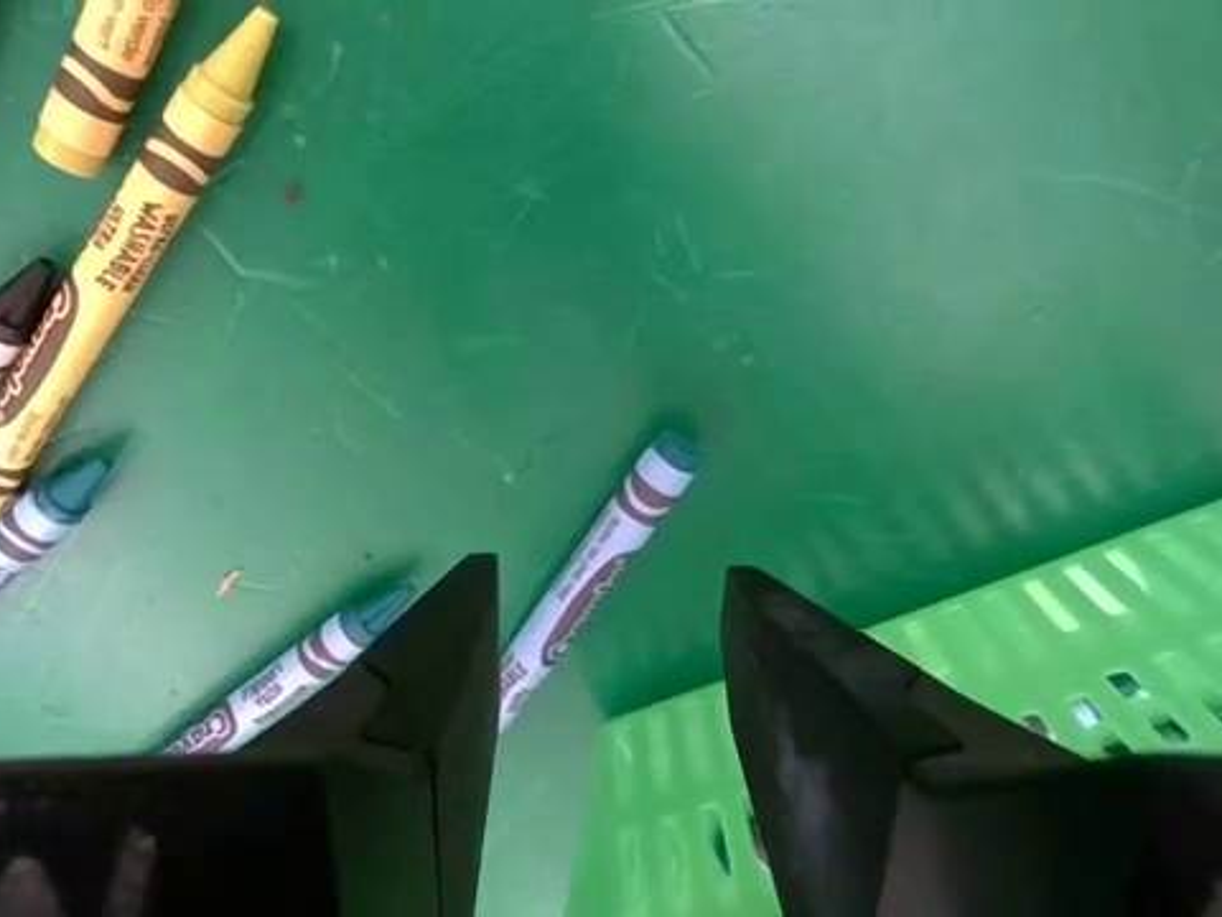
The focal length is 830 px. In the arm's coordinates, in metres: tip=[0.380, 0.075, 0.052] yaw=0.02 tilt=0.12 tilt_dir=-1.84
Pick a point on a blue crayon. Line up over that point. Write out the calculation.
Blue crayon: pixel (594, 574)
Where the gripper would land: (605, 502)
Gap right in the picture ≈ -0.001 m
Gap up in the picture ≈ -0.013 m
Picture right, in the arm's axes = (cos(yaw), sin(yaw)) = (cos(0.02), sin(0.02)) = (1.000, 0.020)
Picture up, in the arm's axes = (-sin(yaw), cos(yaw)) = (-0.020, 1.000)
Move = gap right * picture right + gap up * picture up = -0.001 * (1.000, 0.020) + (-0.013) * (-0.020, 1.000) = (-0.001, -0.013) m
New position = tip + move = (0.380, 0.075) + (-0.001, -0.013) = (0.379, 0.062) m
Distance to move = sqrt((-0.001)^2 + (-0.013)^2) = 0.013 m
Lined up before moving (within 0.02 m)? 0.013 < 0.02, so yes
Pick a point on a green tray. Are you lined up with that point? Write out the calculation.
Green tray: pixel (1039, 666)
Where the gripper would land: (605, 502)
Gap right in the picture ≈ 0.069 m
Gap up in the picture ≈ -0.020 m
Picture right, in the arm's axes = (cos(yaw), sin(yaw)) = (cos(0.02), sin(0.02)) = (1.000, 0.020)
Picture up, in the arm's axes = (-sin(yaw), cos(yaw)) = (-0.020, 1.000)
Move = gap right * picture right + gap up * picture up = 0.069 * (1.000, 0.020) + (-0.020) * (-0.020, 1.000) = (0.069, -0.019) m
New position = tip + move = (0.380, 0.075) + (0.069, -0.019) = (0.449, 0.056) m
Distance to move = sqrt(0.069^2 + (-0.019)^2) = 0.072 m
Lined up (within 0.02 m)? 0.072 >= 0.02, so no
